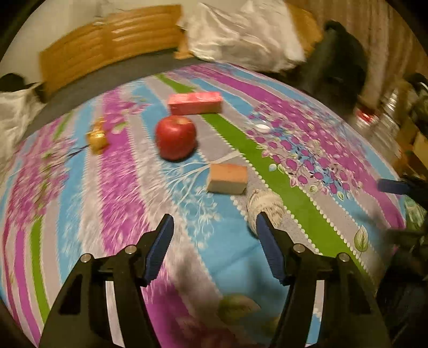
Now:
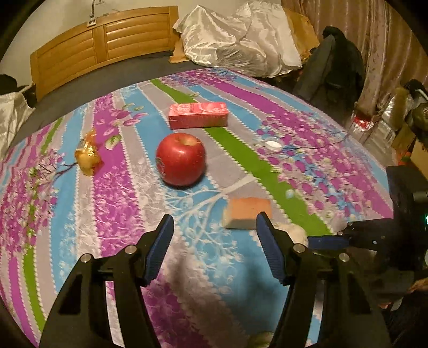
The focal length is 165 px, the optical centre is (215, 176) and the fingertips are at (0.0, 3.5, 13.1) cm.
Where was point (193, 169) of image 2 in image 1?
[185, 144]
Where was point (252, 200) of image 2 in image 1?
[230, 166]
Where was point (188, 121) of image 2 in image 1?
[186, 108]
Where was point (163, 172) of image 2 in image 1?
[159, 148]
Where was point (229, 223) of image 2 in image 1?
[209, 185]
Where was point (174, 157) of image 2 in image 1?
[169, 133]
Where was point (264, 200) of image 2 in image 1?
[242, 166]
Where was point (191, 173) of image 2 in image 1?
[183, 148]
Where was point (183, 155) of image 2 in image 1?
[176, 132]
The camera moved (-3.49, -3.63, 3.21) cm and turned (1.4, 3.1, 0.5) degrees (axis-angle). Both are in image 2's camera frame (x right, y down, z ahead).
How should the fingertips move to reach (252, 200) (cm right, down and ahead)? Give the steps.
In image 1: (230, 166)
Lens distortion: small
Corrected for the turn = (230, 166) rotated by (-1.4, -3.1, -0.5) degrees = (221, 170)
Shift in x = 221 - 252 = -31 px
Pixels from centre = 221 - 215 = 6 px
Depth = (focal length · move right - pixels from centre · move ahead) / shift = (165 · (-3.49) - 6 · 3.21) / (-31) = (-575.85 - 19.26) / (-31) = -595.11 / (-31) = 19.2 cm
Right of the camera = (x - centre x) · depth / focal length = (252 - 215) · 19.2 / 165 = 4.3 cm
Down from the camera = (y - centre y) · depth / focal length = (200 - 176) · 19.2 / 165 = 2.8 cm
From the fingertips = (right, down, depth) - fingertips = (4.3, 2.8, 19.2) - (0.0, 3.5, 13.1) = (4.3, -0.7, 6.1) cm
Would closing now pinch that exact spot? no
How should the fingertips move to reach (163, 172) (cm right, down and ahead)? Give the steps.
In image 1: (159, 148)
Lens distortion: too large to triangulate
Depth by eye ≈ 22.2 cm
Right of the camera ≈ -7.3 cm
Down from the camera ≈ -0.6 cm
From the fingertips = (right, down, depth) - fingertips = (-7.3, -0.6, 22.2) - (0.0, 3.5, 13.1) = (-7.3, -4.1, 9.1) cm
Would closing now pinch that exact spot? no
